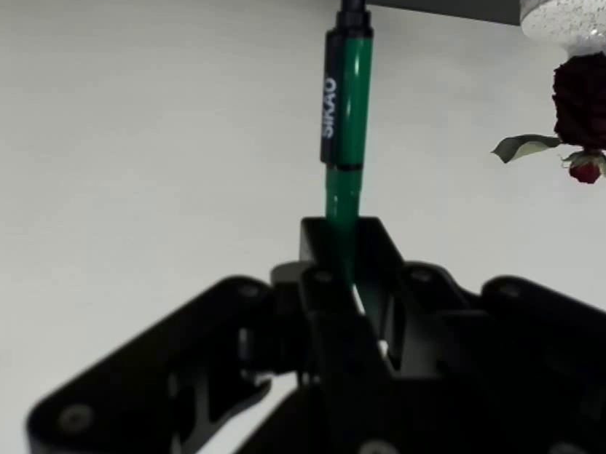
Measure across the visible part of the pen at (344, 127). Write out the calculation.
True size ≈ 1.2 cm
Endpoints: (321, 126), (367, 129)
Apparent size = √((367 - 321)² + (129 - 126)²) = 46 px
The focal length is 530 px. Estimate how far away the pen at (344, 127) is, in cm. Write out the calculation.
Distance = focal length × true size / apparent size = 530 × 1.2 / 46 = 13.8 cm
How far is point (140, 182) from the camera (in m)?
0.488
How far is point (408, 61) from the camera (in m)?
0.502
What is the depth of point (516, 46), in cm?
51.9
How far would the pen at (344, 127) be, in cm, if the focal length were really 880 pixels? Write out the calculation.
Distance = focal length × true size / apparent size = 880 × 1.2 / 46 = 23.0 cm
